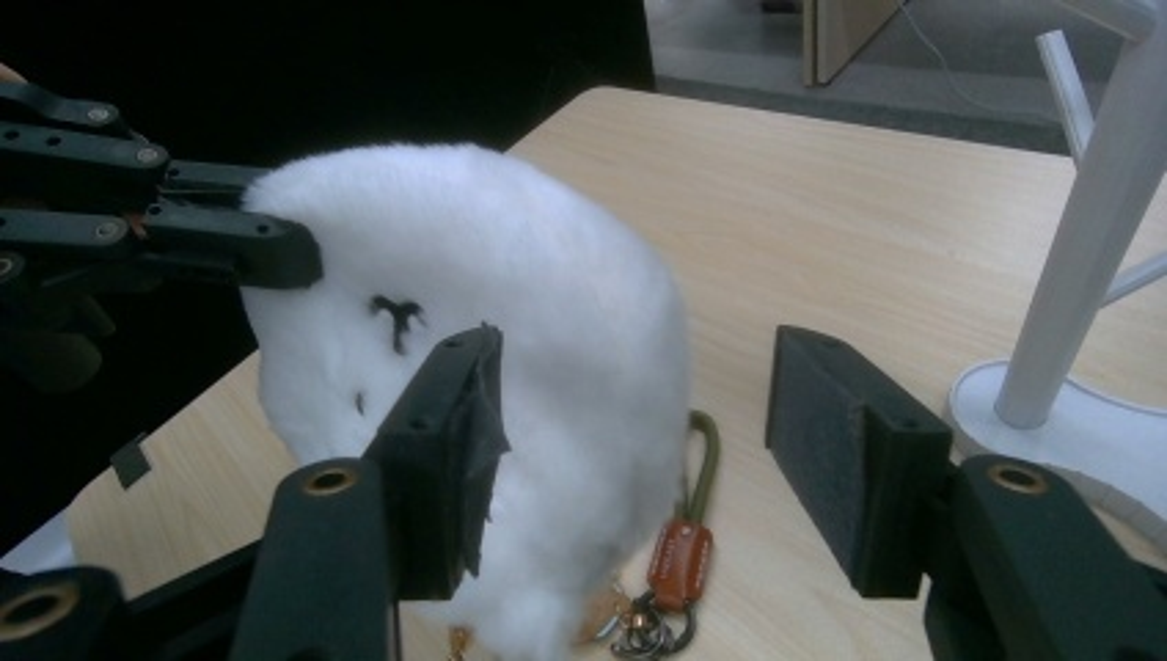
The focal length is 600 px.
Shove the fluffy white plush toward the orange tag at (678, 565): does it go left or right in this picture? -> right
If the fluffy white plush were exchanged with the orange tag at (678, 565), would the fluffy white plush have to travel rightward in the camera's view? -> yes
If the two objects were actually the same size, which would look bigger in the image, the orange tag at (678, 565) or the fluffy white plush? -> the fluffy white plush
